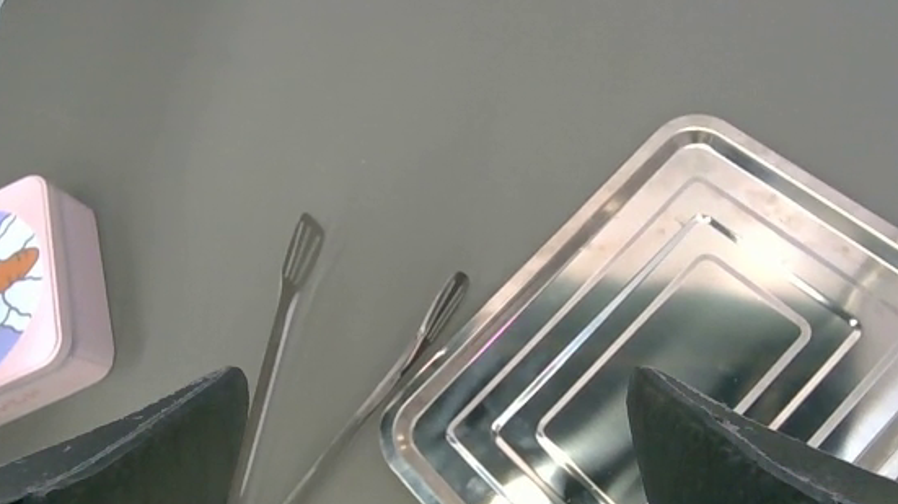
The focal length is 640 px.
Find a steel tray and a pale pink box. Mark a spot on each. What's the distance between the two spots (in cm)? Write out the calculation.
Steel tray: at (714, 266), depth ~ 44.3 cm
Pale pink box: at (22, 340), depth ~ 48.4 cm
Offset in the image plane ~ 51.5 cm
Depth offset = 48.4 - 44.3 = 4.1 cm
Straight-line distance = sqrt(offset in the image plane**2 + depth offset**2) = sqrt(51.5**2 + 4.1**2) = 51.7 cm
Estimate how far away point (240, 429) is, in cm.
14.6
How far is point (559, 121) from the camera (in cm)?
51.2
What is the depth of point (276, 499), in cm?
45.8
